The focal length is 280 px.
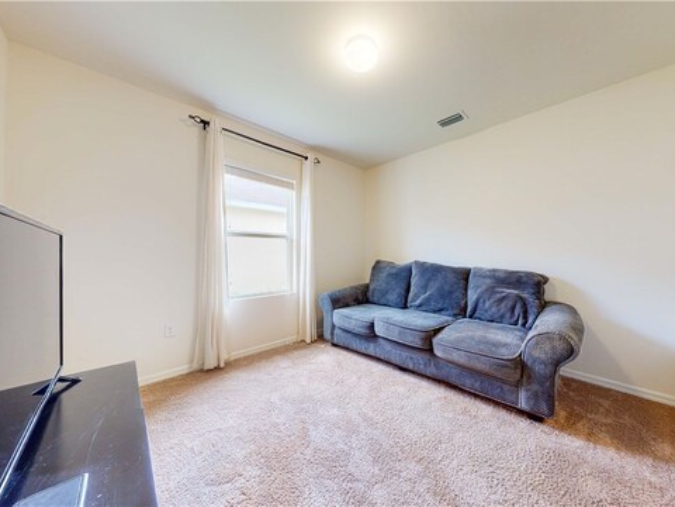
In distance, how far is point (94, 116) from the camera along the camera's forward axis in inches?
85.7

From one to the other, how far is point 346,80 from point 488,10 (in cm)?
98

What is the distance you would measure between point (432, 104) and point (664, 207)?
186 centimetres

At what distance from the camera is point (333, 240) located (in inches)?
147

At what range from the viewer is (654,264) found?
186cm

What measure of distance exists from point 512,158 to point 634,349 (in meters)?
1.85

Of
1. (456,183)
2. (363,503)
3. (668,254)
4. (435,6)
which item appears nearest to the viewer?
(363,503)

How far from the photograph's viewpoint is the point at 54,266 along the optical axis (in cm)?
127

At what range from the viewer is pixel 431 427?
66.8 inches

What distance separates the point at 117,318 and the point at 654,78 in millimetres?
4303

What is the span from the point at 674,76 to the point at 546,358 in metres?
2.14

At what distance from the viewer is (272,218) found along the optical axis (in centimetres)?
326

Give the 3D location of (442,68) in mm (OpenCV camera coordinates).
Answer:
(752, -1300, 1916)

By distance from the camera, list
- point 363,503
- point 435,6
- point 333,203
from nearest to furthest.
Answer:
point 363,503, point 435,6, point 333,203

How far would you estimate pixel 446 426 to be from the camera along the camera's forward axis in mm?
1700

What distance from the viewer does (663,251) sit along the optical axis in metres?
1.83

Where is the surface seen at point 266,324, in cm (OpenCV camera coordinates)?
(-74, 77, 314)

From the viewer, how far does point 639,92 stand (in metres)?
1.90

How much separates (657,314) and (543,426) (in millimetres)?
1224

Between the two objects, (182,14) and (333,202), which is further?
(333,202)

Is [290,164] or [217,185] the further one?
[290,164]

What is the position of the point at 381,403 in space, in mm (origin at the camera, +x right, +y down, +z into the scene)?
(334, 1066, 1985)
